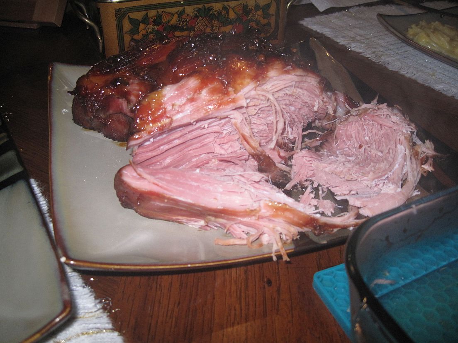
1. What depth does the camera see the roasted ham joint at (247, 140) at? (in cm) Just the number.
33.0
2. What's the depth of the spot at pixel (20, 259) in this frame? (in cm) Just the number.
27.2
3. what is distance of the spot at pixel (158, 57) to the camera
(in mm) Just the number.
352
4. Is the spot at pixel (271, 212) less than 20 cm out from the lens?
no
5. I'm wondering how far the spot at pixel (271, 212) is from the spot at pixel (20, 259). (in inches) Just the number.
6.7
